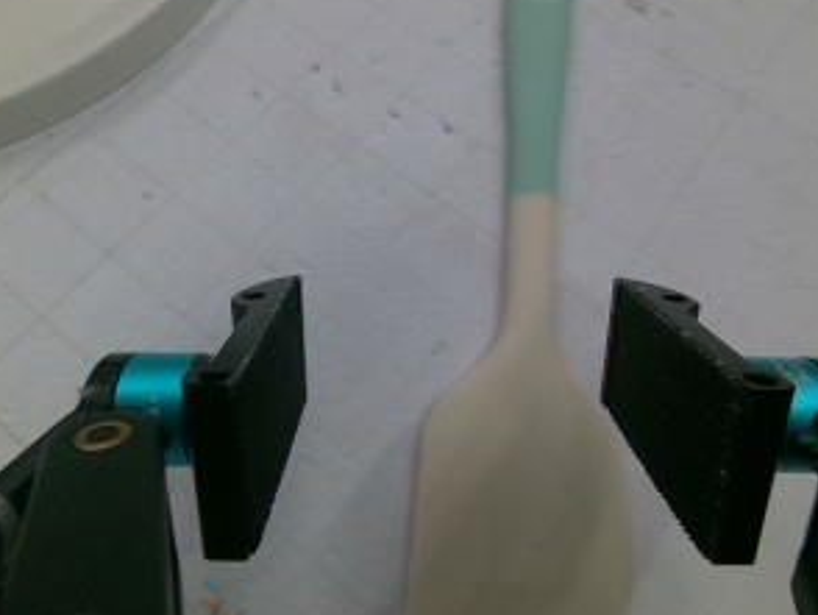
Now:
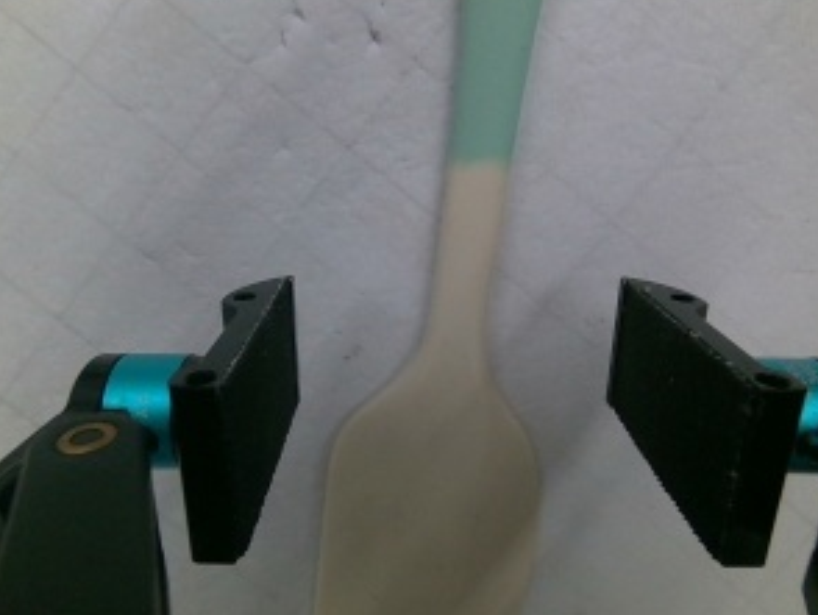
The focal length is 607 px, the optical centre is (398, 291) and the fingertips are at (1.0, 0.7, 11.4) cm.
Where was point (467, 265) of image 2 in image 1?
[531, 273]
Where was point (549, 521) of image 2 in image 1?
[637, 503]
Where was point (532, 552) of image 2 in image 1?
[627, 536]
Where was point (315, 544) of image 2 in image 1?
[406, 536]
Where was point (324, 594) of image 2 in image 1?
[416, 594]
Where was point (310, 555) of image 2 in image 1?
[400, 549]
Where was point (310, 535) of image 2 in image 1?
[400, 527]
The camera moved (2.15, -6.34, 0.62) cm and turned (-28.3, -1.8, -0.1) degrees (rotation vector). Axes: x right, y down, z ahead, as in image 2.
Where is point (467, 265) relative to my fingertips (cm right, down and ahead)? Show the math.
In image 1: (531, 273)
Lens distortion: small
Corrected for the turn = (531, 273) rotated by (28.3, 1.8, 0.1) degrees = (574, -61)
Disparity in y = -61 − 265 = -326 px
Pixels from centre = -61 − 291 = -352 px
Depth = (focal length × move down − pixels from centre × move ahead) ÷ disparity = (607 × (-6.34) − (-352) × 0.62) ÷ (-326) = (-3848.38 − (-218.24)) ÷ (-326) = -3630.14 ÷ (-326) = 11.1 cm
Right of the camera = (x − centre x) × depth ÷ focal length = (467 − 398) × 11.1 ÷ 607 = 1.3 cm
Down from the camera = (y − centre y) × depth ÷ focal length = (265 − 291) × 11.1 ÷ 607 = -0.5 cm
From the fingertips = (right, down, depth) − fingertips = (1.3, -0.5, 11.1) − (1.0, 0.7, 11.4) = (0.3, -1.2, -0.3) cm
Between the fingers? maybe
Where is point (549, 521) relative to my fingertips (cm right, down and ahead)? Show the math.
In image 1: (637, 503)
Lens distortion: small
Corrected for the turn = (637, 503) rotated by (28.3, 1.8, 0.1) degrees = (648, 195)
Disparity in y = 195 − 521 = -326 px
Pixels from centre = 195 − 291 = -96 px
Depth = (focal length × move down − pixels from centre × move ahead) ÷ disparity = (607 × (-6.34) − (-96) × 0.62) ÷ (-326) = (-3848.38 − (-59.52)) ÷ (-326) = -3788.86 ÷ (-326) = 11.6 cm
Right of the camera = (x − centre x) × depth ÷ focal length = (549 − 398) × 11.6 ÷ 607 = 2.9 cm
Down from the camera = (y − centre y) × depth ÷ focal length = (521 − 291) × 11.6 ÷ 607 = 4.4 cm
From the fingertips = (right, down, depth) − fingertips = (2.9, 4.4, 11.6) − (1.0, 0.7, 11.4) = (1.9, 3.7, 0.2) cm
Between the fingers? no
